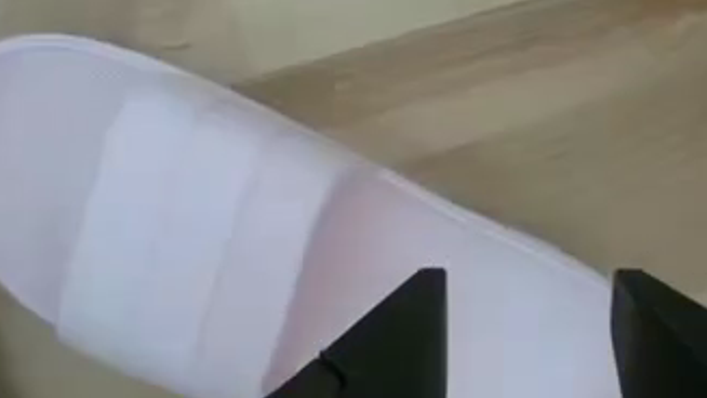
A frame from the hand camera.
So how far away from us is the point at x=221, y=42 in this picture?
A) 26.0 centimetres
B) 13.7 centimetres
A)
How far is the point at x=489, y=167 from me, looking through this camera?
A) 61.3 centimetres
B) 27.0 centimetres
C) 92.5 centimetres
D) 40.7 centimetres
B)
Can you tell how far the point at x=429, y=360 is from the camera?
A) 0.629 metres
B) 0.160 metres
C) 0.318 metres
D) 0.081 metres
D)
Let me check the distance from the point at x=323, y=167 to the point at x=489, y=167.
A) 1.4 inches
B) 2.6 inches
B)
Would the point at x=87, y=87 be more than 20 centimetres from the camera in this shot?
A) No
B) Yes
B)
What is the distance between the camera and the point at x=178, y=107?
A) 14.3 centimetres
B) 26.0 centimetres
B)
